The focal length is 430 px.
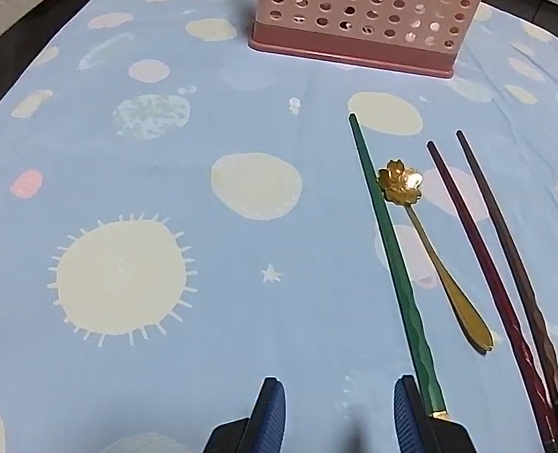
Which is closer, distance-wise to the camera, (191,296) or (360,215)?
(191,296)

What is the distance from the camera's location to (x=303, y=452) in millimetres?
141

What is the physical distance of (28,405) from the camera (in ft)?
0.46

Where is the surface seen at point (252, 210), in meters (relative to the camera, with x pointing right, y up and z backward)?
(-0.013, 0.008, -0.216)

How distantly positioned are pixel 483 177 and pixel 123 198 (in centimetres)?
21.8

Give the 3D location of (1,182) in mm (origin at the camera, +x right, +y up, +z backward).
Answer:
(-165, 31, -213)

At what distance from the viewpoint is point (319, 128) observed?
0.27 m

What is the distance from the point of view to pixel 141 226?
0.20m

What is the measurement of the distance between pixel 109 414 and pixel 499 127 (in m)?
0.33

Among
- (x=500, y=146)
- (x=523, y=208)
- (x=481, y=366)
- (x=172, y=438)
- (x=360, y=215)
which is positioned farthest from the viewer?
(x=500, y=146)

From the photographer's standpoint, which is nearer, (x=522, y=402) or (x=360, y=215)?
(x=522, y=402)

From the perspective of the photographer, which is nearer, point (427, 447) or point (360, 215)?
point (427, 447)

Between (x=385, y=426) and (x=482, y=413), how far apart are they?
0.147 ft

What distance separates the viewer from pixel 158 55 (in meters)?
0.31

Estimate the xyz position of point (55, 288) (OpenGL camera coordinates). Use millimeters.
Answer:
(-103, -25, -175)

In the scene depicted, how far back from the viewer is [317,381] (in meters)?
0.16

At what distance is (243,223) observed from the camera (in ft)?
0.69

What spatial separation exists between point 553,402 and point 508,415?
0.03m

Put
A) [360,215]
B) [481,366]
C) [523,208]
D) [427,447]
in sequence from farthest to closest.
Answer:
[523,208], [360,215], [481,366], [427,447]

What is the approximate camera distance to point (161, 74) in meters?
0.29

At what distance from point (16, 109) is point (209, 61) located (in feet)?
0.50

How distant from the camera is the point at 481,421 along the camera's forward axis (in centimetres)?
15.1

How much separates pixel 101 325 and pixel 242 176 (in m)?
0.11
